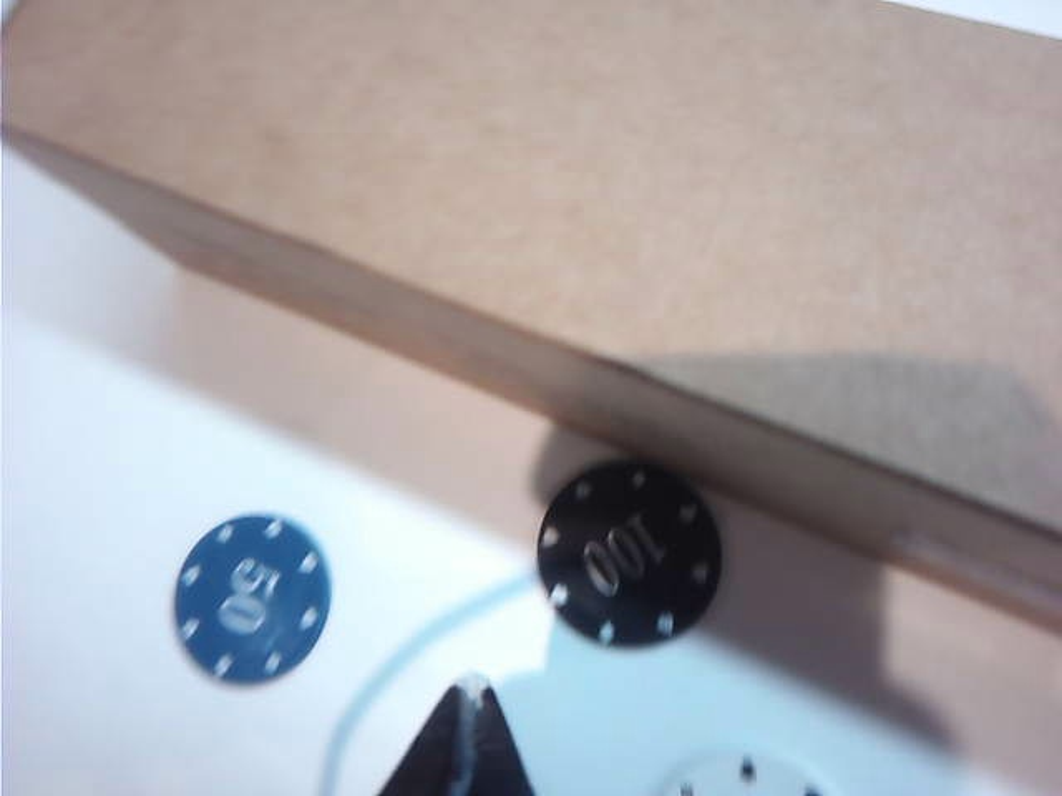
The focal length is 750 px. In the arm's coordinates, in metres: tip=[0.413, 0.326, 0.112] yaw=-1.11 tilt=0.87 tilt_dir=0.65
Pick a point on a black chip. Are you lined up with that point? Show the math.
Black chip: at (628, 538)
Going straight down, the gripper lands at: (568, 666)
Offset right in the image ≈ 0.013 m
Offset up in the image ≈ 0.026 m
Image right, in the arm's axes = (cos(yaw), sin(yaw)) = (cos(-1.11), sin(-1.11)) = (0.445, -0.896)
Image up, in the arm's axes = (-sin(yaw), cos(yaw)) = (0.896, 0.445)
Move = offset right × image right + offset up × image up = 0.013 × (0.445, -0.896) + 0.026 × (0.896, 0.445) = (0.029, 0.000) m
New position = tip + move = (0.413, 0.326) + (0.029, 0.000) = (0.442, 0.326) m
Length of the move = √(0.029² + 0.000²) = 0.029 m
Lined up (within 0.02 m)? 0.029 ≥ 0.02, so no
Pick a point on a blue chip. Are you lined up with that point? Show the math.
Blue chip: at (253, 597)
Going straight down, the gripper lands at: (568, 666)
Offset right in the image ≈ -0.074 m
Offset up in the image ≈ 0.012 m
Image right, in the arm's axes = (cos(yaw), sin(yaw)) = (cos(-1.11), sin(-1.11)) = (0.445, -0.896)
Image up, in the arm's axes = (-sin(yaw), cos(yaw)) = (0.896, 0.445)
Move = offset right × image right + offset up × image up = -0.074 × (0.445, -0.896) + 0.012 × (0.896, 0.445) = (-0.022, 0.072) m
New position = tip + move = (0.413, 0.326) + (-0.022, 0.072) = (0.391, 0.398) m
Length of the move = √((-0.022)² + 0.072²) = 0.075 m
Lined up (within 0.02 m)? 0.075 ≥ 0.02, so no
